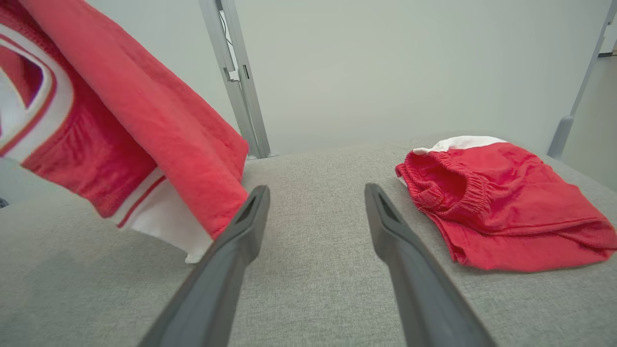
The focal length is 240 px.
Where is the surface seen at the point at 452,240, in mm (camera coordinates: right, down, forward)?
(123, 58, 201)

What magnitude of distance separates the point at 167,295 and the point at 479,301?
259mm

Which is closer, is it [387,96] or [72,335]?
[72,335]

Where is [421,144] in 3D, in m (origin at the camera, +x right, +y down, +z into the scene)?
(0.192, -0.047, 0.403)

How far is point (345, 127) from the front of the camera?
2.347 feet

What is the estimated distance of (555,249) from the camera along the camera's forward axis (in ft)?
0.62

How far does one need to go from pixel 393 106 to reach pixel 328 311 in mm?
630

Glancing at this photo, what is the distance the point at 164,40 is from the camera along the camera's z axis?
0.59m

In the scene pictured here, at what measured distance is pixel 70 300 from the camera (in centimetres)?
21.9

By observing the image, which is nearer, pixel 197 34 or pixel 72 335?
pixel 72 335

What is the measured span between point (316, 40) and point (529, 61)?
0.59 metres

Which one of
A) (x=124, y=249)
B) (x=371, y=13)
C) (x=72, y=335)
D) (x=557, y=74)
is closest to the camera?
(x=72, y=335)

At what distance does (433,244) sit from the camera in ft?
0.73

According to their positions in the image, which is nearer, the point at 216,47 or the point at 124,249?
the point at 124,249

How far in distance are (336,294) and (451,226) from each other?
119 mm

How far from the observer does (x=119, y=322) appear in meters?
0.20

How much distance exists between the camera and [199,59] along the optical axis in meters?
0.61

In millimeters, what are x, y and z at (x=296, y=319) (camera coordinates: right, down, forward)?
(-9, 113, 182)

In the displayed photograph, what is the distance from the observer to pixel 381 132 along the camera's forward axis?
2.380ft

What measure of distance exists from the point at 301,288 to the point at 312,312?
0.02m

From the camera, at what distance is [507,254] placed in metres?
0.19

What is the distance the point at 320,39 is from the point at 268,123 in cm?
26.4

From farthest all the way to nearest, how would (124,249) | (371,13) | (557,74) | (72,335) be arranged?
1. (557,74)
2. (371,13)
3. (124,249)
4. (72,335)
